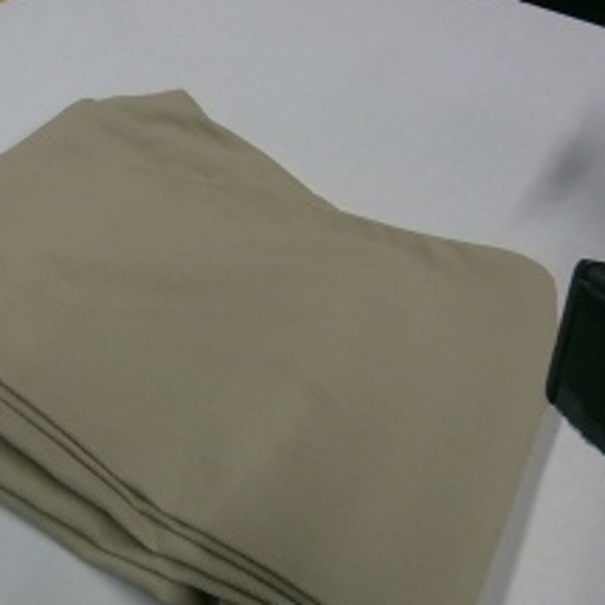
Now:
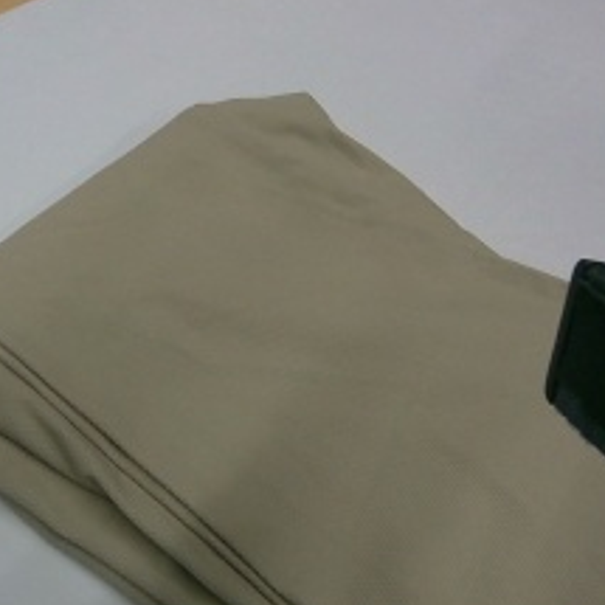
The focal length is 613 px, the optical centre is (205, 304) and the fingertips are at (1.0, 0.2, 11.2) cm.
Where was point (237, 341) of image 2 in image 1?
[104, 288]
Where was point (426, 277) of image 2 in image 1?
[273, 229]
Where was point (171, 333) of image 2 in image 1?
[46, 284]
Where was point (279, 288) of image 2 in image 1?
[145, 244]
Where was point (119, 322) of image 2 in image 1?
[0, 277]
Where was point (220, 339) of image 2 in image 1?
[89, 287]
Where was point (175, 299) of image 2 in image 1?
[52, 257]
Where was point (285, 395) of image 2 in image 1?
[144, 329]
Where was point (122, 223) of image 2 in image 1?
[8, 198]
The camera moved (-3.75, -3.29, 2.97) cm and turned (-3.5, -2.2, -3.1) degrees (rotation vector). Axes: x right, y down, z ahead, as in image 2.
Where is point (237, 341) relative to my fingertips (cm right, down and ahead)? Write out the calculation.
Same point in image 1: (104, 288)
Lens distortion: small
Without the rotation = (104, 288) rotated by (3.5, 2.2, 3.1) degrees = (130, 246)
Parallax in x = 130 − 237 = -107 px
Pixels from centre = 130 − 205 = -75 px
Depth = (focal length × move right − pixels from centre × move ahead) / parallax = (613 × (-3.75) − (-75) × 2.97) / (-107) = (-2298.75 − (-222.75)) / (-107) = -2076 / (-107) = 19.4 cm
Right of the camera = (x − centre x) × depth / focal length = (237 − 205) × 19.4 / 613 = 1.0 cm
Down from the camera = (y − centre y) × depth / focal length = (341 − 304) × 19.4 / 613 = 1.2 cm
Offset = (right, down, depth) − fingertips = (1.0, 1.2, 19.4) − (1.0, 0.2, 11.2) = (0.0, 1.0, 8.2) cm
Is that point where the fingertips would close? no
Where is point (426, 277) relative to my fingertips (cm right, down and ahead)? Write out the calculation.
Same point in image 1: (273, 229)
Lens distortion: small
Without the rotation = (273, 229) rotated by (3.5, 2.2, 3.1) degrees = (303, 195)
Parallax in x = 303 − 426 = -123 px
Pixels from centre = 303 − 205 = 98 px
Depth = (focal length × move right − pixels from centre × move ahead) / parallax = (613 × (-3.75) − 98 × 2.97) / (-123) = (-2298.75 − 291.06) / (-123) = -2589.81 / (-123) = 21.1 cm
Right of the camera = (x − centre x) × depth / focal length = (426 − 205) × 21.1 / 613 = 7.6 cm
Down from the camera = (y − centre y) × depth / focal length = (277 − 304) × 21.1 / 613 = -0.9 cm
Offset = (right, down, depth) − fingertips = (7.6, -0.9, 21.1) − (1.0, 0.2, 11.2) = (6.6, -1.1, 9.9) cm
Is that point where the fingertips would close? no
